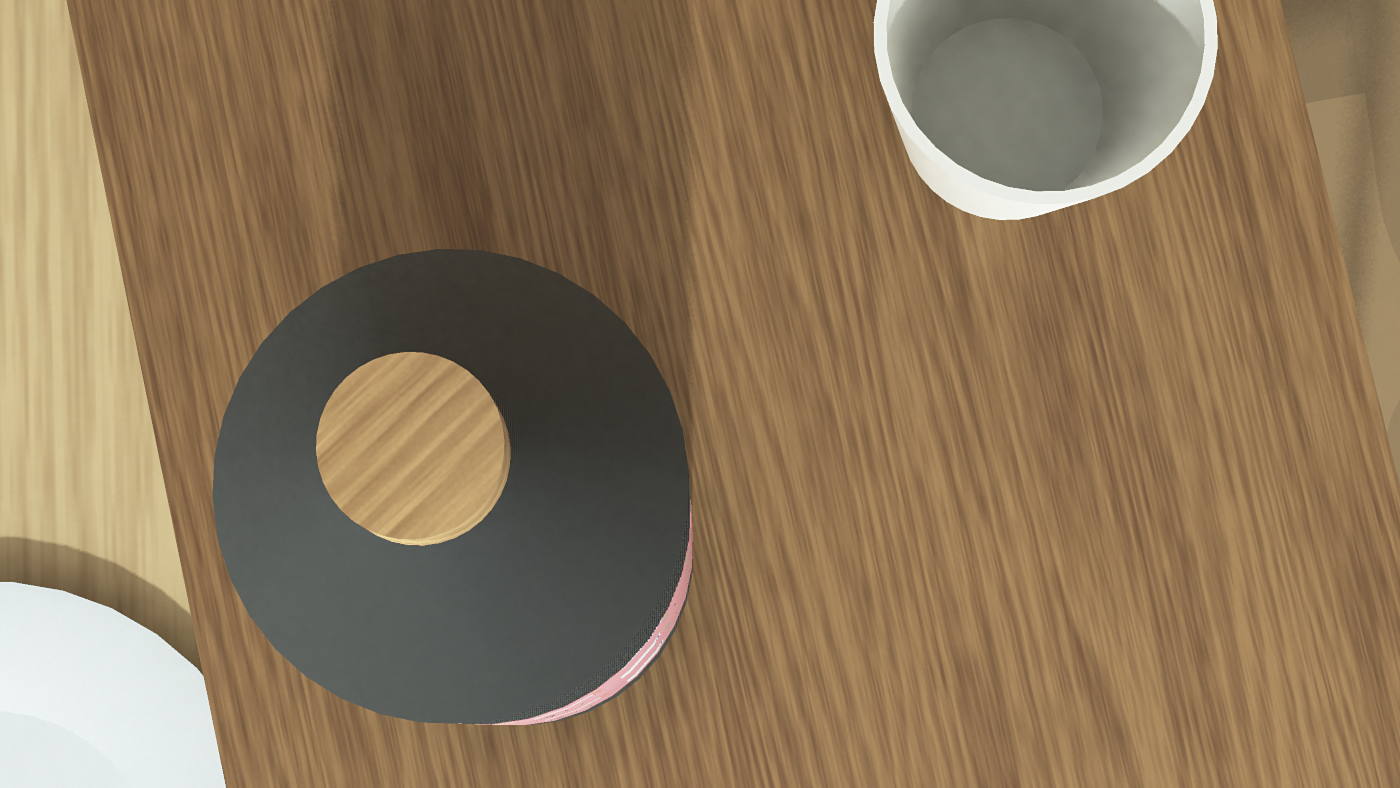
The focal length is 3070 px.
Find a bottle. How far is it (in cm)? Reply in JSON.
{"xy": [457, 492], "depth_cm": 48.8}
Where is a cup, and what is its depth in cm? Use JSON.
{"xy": [1041, 94], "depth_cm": 80.6}
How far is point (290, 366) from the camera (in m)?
0.549
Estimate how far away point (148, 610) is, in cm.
104.2
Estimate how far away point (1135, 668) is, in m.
0.794
